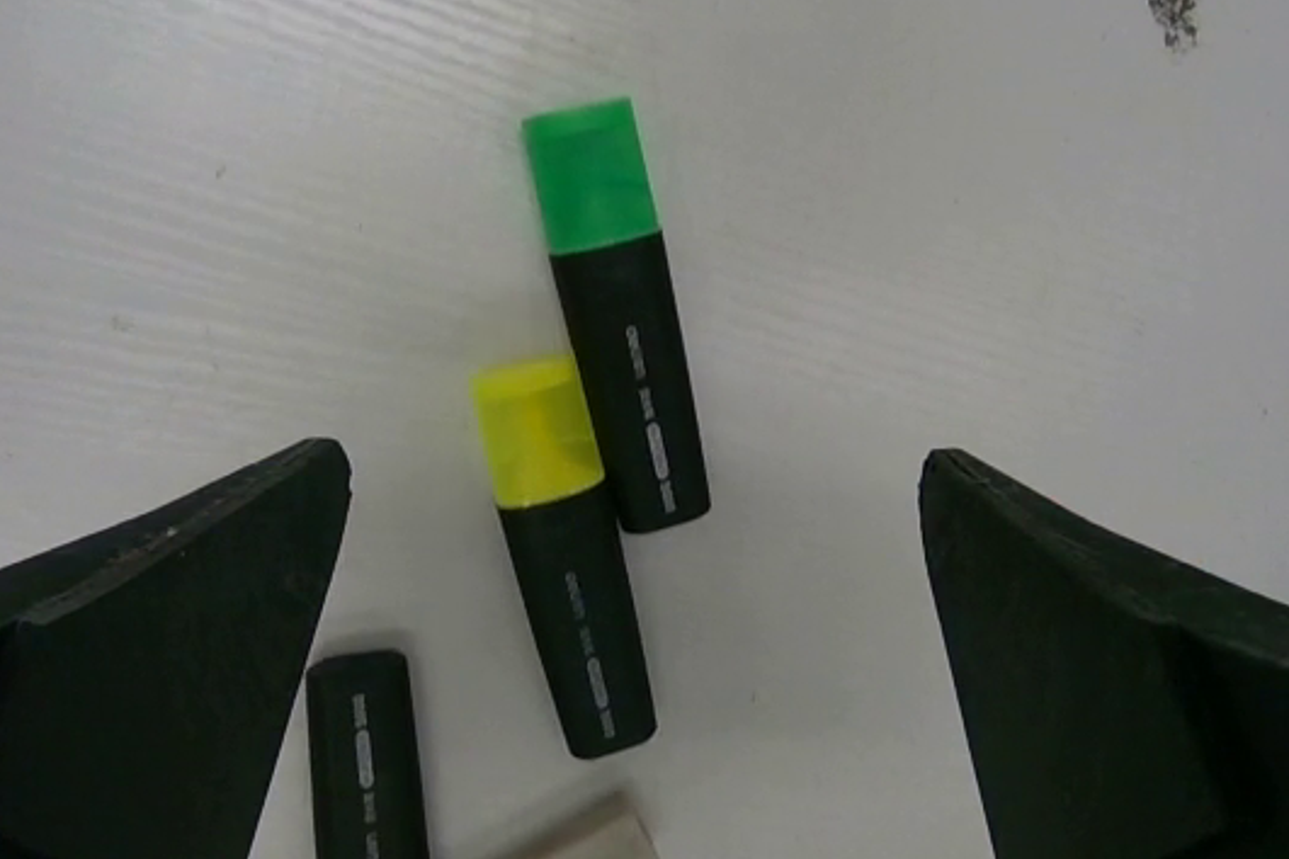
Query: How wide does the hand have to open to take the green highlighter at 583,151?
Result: 2.6 cm
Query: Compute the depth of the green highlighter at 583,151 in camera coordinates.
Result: 21.3 cm
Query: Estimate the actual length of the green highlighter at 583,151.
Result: 10.2 cm
